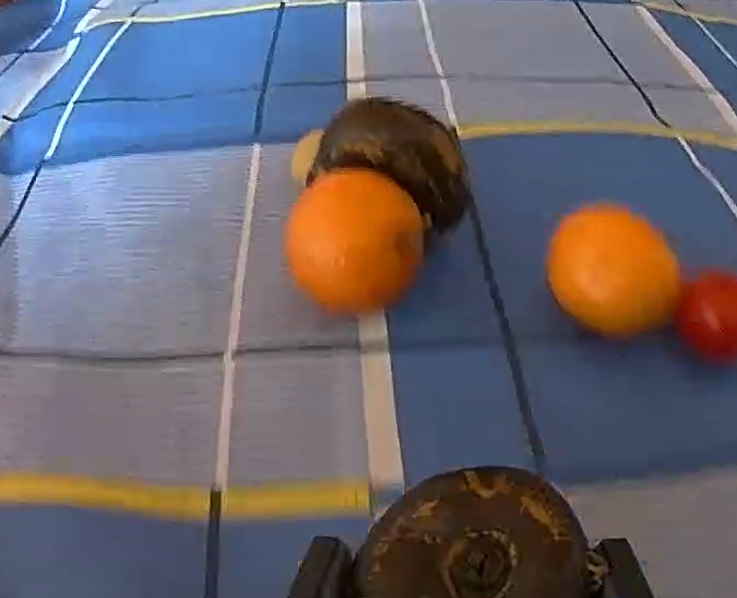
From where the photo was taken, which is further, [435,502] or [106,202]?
[106,202]

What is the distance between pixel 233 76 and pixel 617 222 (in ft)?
0.662

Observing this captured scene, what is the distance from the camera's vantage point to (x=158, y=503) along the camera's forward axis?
5.84 inches

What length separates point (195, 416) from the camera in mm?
168

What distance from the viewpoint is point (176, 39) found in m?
0.341

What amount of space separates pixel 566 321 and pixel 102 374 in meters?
0.134

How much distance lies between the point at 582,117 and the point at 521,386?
150 mm

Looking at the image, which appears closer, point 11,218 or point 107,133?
point 11,218

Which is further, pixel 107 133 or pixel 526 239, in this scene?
pixel 107 133

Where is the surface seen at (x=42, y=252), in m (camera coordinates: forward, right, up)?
(0.217, -0.116, 0.019)

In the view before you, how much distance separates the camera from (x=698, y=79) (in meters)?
0.301

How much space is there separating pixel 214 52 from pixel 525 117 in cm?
16.2

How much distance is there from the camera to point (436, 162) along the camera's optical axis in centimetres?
18.9

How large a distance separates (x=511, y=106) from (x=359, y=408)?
0.166 meters

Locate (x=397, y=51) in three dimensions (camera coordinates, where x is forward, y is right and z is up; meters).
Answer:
(0.316, 0.012, 0.122)

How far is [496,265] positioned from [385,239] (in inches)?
1.83

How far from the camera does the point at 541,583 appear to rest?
0.095 meters

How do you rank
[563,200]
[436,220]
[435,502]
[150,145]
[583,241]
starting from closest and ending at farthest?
[435,502] < [583,241] < [436,220] < [563,200] < [150,145]

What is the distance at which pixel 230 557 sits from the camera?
0.139 meters

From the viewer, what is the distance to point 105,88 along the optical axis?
30.1cm

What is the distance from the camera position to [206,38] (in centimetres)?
33.9

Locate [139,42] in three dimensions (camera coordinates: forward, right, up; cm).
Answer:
(34.2, -13.1, 14.5)

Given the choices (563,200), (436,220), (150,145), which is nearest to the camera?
(436,220)
